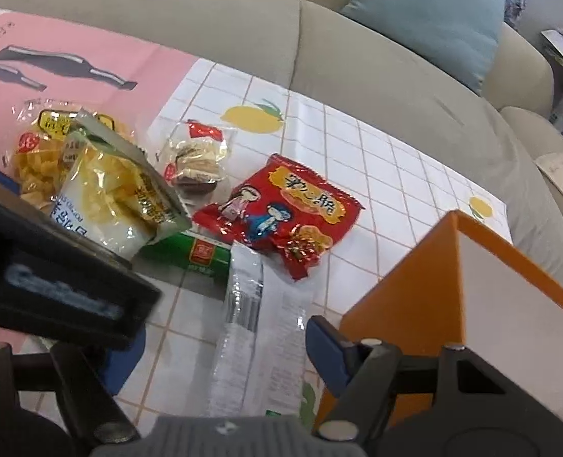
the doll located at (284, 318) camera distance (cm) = not in the image
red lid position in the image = not in frame
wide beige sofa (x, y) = (181, 6)
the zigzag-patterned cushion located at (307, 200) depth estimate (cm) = no zigzag-patterned cushion visible
